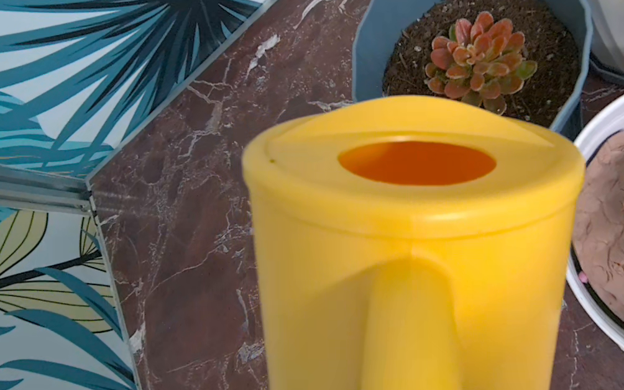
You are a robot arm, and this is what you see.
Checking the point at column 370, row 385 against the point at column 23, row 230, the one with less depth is the point at column 370, row 385.
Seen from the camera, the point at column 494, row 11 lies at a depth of 0.24 m.
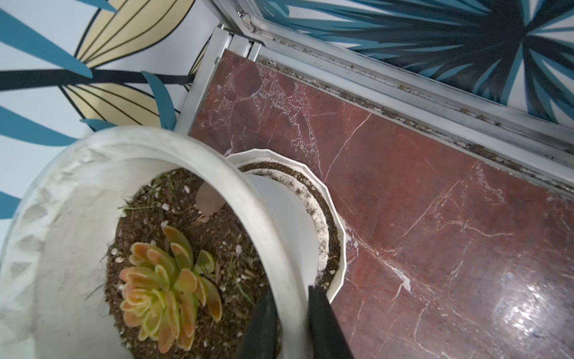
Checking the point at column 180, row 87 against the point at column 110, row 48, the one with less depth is the point at column 110, row 48.
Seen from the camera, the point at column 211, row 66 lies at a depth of 0.27 m.
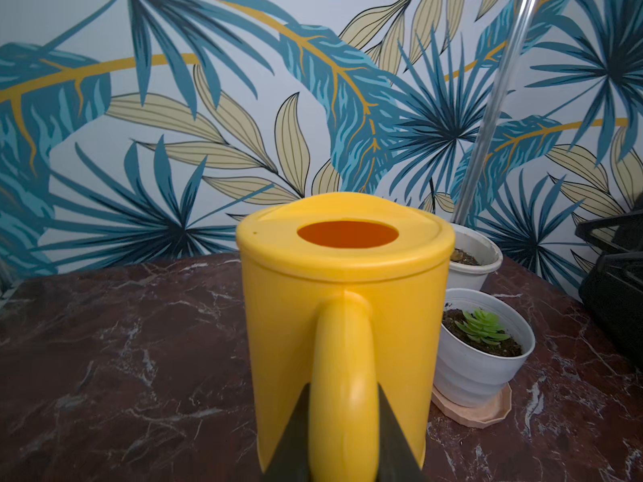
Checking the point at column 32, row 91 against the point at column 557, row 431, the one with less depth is the point at column 557, row 431.
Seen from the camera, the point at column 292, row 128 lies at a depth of 0.63 m.
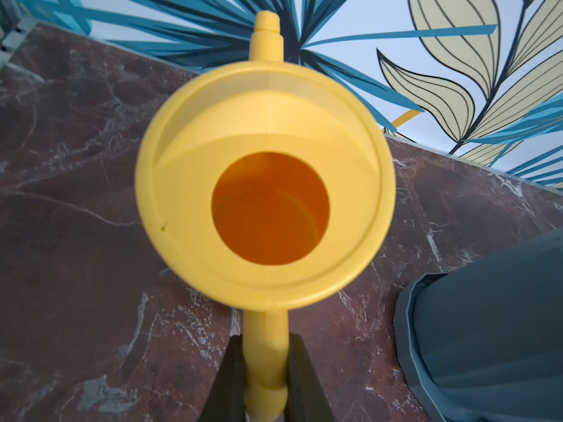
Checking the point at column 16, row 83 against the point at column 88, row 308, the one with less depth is the point at column 88, row 308.
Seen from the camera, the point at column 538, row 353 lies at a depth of 0.15 m.
